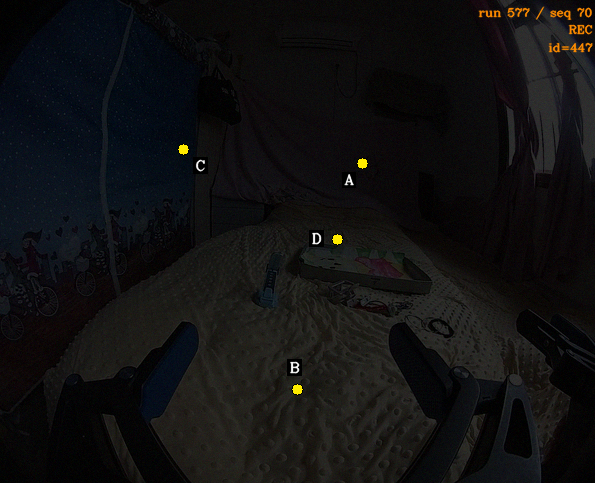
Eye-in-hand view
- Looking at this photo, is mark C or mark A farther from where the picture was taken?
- Mark A.
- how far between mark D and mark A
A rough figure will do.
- 1194 millimetres.
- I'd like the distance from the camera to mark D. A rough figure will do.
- 933 millimetres.
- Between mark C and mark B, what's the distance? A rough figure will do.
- 1249 millimetres.
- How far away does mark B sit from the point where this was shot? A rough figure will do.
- 241 millimetres.
